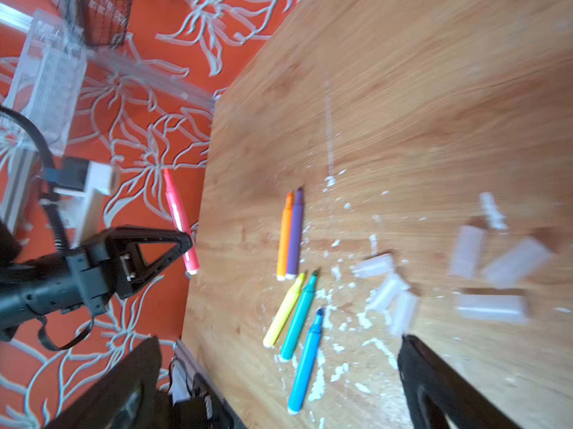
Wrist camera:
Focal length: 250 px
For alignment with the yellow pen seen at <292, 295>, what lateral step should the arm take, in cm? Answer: Right 1.3 cm
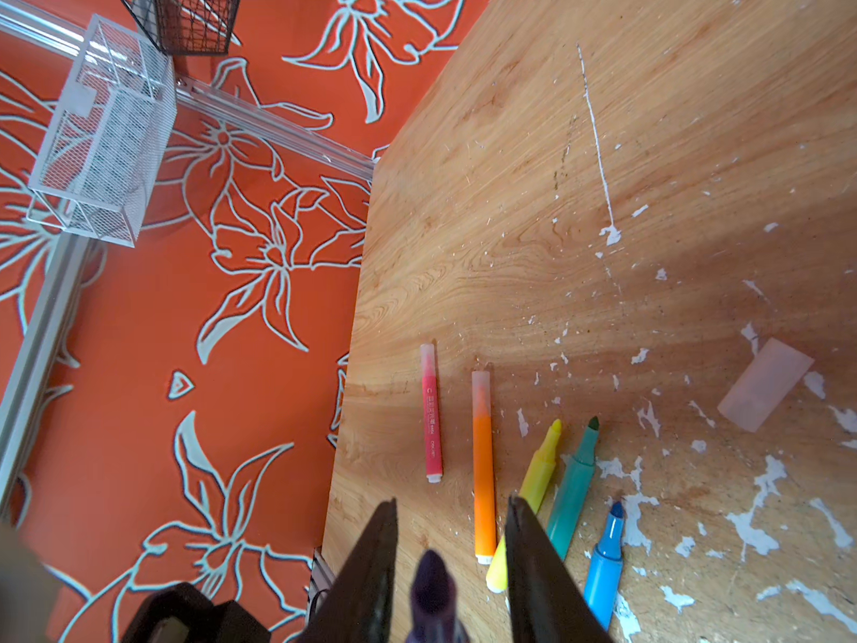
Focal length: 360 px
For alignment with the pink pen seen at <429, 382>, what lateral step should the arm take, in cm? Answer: Left 2.8 cm
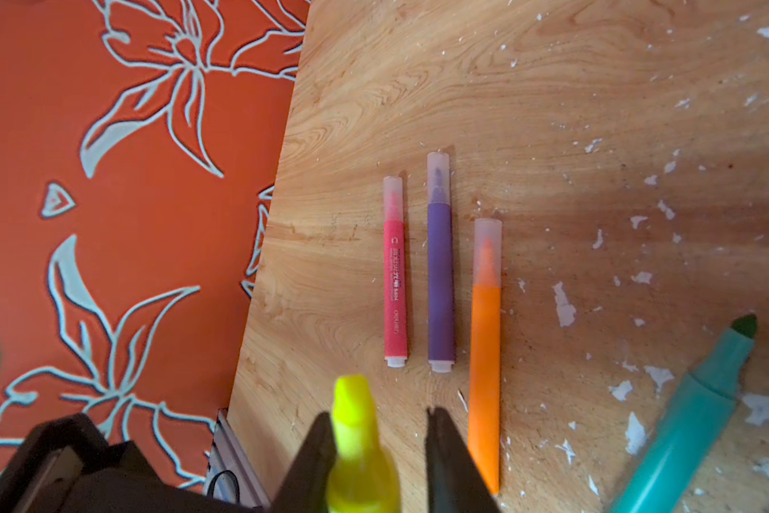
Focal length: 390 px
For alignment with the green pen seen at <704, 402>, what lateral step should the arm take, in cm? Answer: Right 10.7 cm
